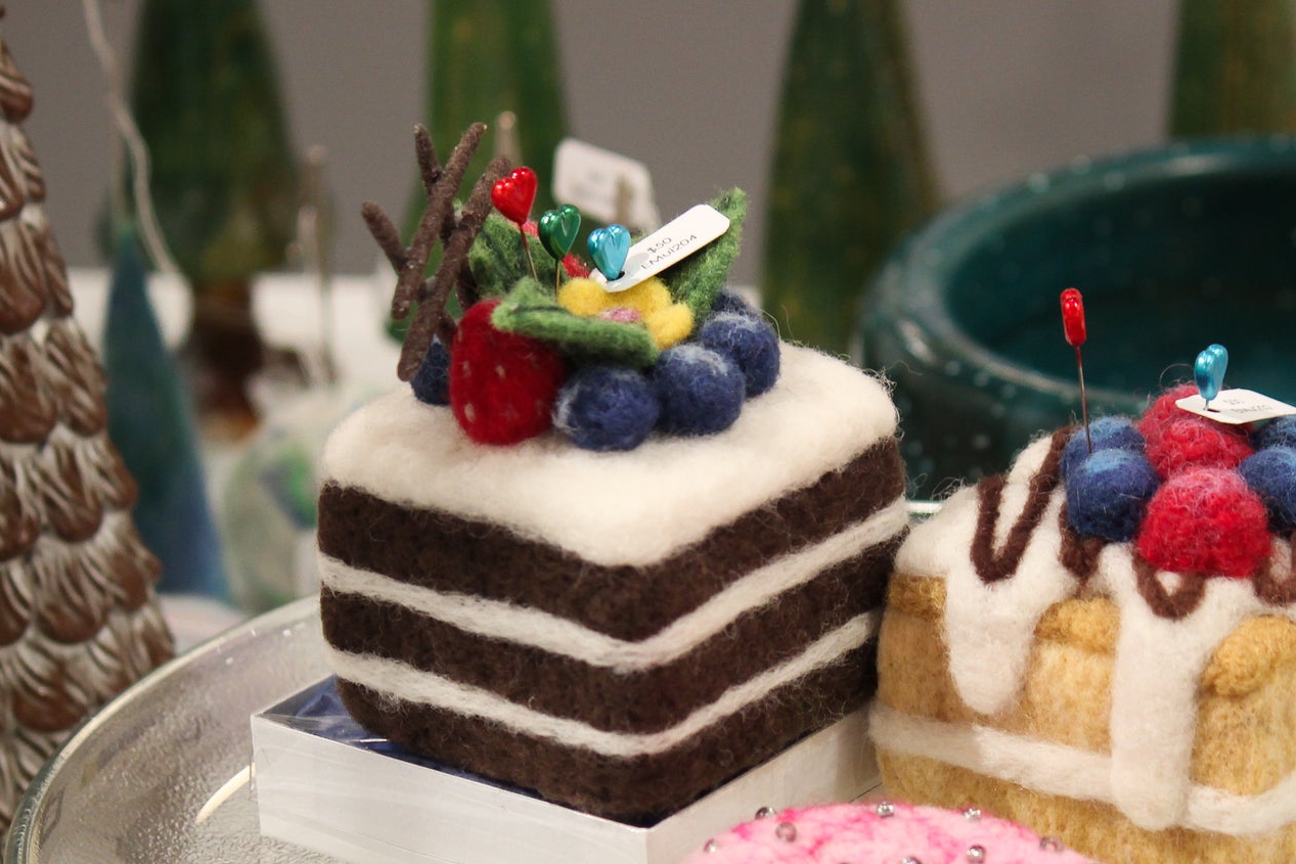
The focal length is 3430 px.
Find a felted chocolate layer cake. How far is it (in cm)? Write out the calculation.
Pixel: (613, 590)
Opposite edges: (326, 622), (892, 554)
Apparent span = sqrt((892 - 326)^2 + (622 - 554)^2) = 570 px
Real span: about 10.1 cm
Distance = focal length * real span / apparent span = 3430 * 10.1 / 570 = 60.8 cm
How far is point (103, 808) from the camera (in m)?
0.651
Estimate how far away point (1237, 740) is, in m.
0.594
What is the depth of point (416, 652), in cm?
62.0
